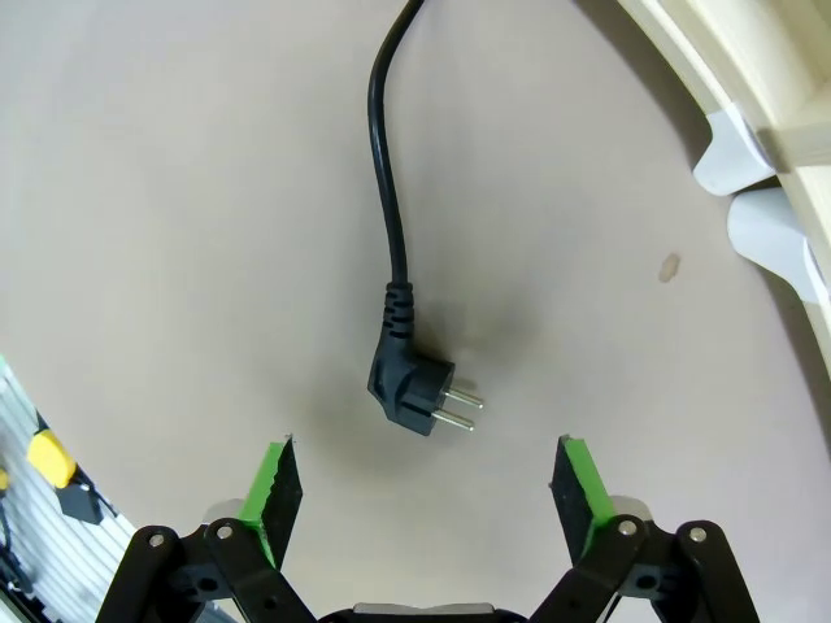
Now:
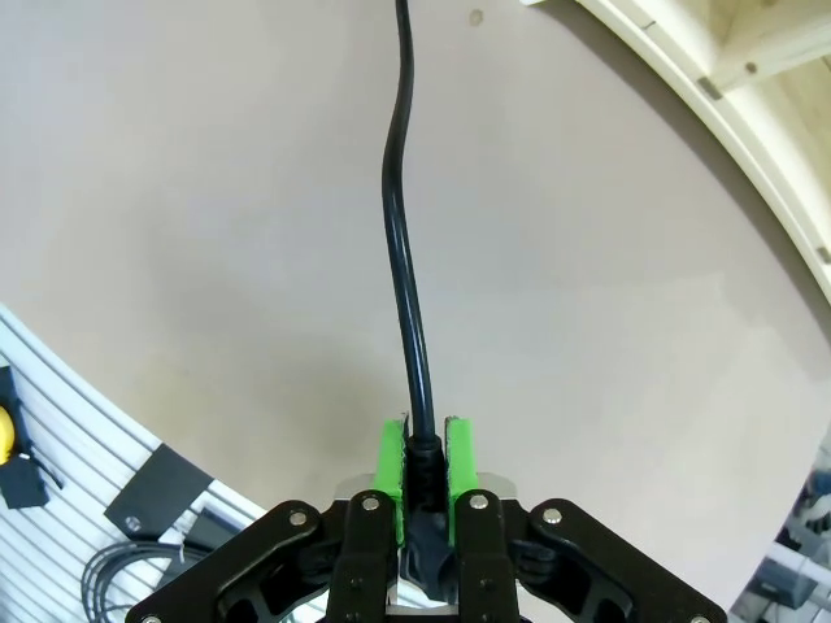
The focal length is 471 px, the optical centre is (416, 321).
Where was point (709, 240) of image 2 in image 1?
[791, 534]
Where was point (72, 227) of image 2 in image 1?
[132, 410]
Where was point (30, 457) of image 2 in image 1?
[90, 489]
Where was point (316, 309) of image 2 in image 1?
[377, 561]
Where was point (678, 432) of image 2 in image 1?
out of view
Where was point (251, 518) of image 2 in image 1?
hidden
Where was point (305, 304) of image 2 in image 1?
[368, 555]
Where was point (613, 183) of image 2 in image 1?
[726, 489]
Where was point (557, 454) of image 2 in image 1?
out of view
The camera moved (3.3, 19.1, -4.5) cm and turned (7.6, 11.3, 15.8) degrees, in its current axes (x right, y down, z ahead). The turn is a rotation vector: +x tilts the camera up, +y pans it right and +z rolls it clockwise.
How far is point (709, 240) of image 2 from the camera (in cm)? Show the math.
Same point in image 1: (791, 534)
Lens distortion: too large to triangulate
Depth ≈ 33.7 cm
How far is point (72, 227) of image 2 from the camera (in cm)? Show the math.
Same point in image 1: (132, 410)
Lens distortion: too large to triangulate
Depth ≈ 23.9 cm
